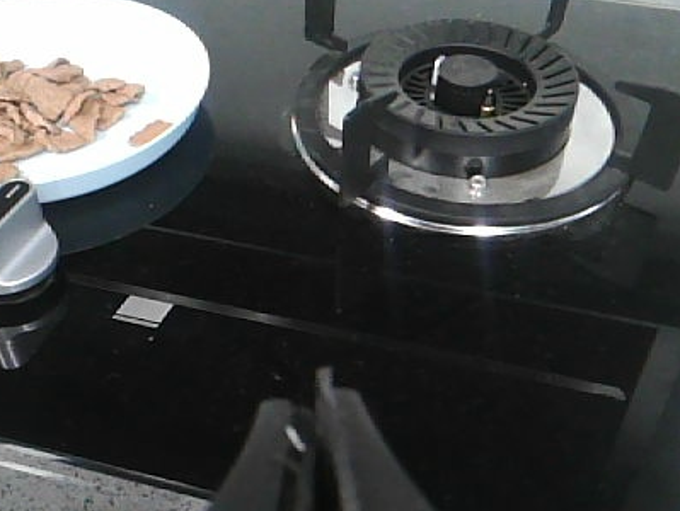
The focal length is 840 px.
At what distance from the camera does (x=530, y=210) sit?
1.254 ft

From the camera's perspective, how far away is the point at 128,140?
1.375 ft

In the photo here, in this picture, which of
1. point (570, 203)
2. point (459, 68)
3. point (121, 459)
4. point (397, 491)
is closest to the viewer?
point (397, 491)

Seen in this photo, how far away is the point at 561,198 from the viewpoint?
389 millimetres

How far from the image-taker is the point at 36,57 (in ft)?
1.557

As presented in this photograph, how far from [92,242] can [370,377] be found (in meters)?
0.140

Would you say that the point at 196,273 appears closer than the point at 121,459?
No

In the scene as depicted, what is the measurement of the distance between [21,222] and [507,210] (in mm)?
208

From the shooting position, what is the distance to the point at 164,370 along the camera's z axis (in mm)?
320

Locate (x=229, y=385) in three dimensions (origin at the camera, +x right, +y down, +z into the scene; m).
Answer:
(-0.042, 0.049, 0.316)

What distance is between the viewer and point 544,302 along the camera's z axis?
1.161 ft

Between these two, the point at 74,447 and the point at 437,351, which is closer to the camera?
the point at 74,447

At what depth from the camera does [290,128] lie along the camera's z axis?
1.437 feet

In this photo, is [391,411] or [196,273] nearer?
[391,411]

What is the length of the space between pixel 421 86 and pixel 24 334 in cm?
22.5

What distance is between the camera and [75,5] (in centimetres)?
48.8

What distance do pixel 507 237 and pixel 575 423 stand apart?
0.099m

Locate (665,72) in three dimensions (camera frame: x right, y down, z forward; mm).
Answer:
(187, -106, 494)

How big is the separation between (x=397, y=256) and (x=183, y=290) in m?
0.094

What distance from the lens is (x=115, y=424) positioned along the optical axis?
0.991ft

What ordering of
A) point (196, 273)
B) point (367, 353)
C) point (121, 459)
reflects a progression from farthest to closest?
point (196, 273)
point (367, 353)
point (121, 459)

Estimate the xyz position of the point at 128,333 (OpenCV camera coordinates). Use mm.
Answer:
(-84, 31, 333)

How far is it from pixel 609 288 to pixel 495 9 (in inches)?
10.17
